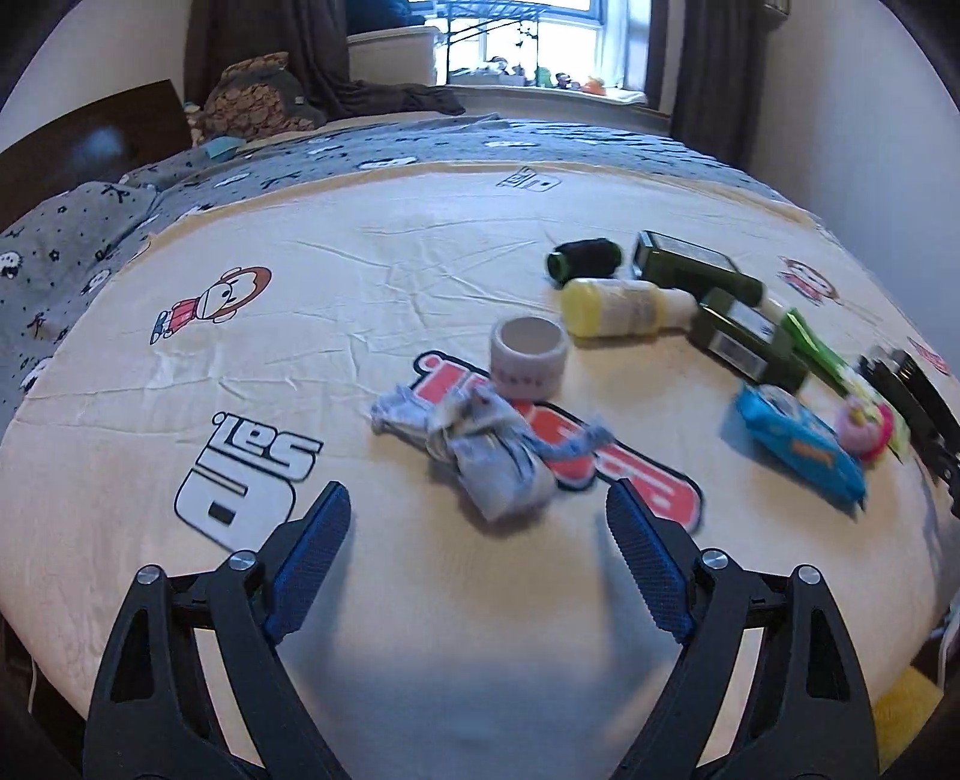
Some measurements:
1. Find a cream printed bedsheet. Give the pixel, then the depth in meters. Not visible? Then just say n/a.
column 359, row 288, 0.236 m
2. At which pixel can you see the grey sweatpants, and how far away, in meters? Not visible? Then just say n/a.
n/a
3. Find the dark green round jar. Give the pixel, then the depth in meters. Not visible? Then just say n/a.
column 585, row 257, 0.217 m
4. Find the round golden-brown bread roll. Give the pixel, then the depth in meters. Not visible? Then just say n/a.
n/a
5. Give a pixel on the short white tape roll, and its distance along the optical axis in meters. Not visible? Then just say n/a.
column 530, row 358, 0.145 m
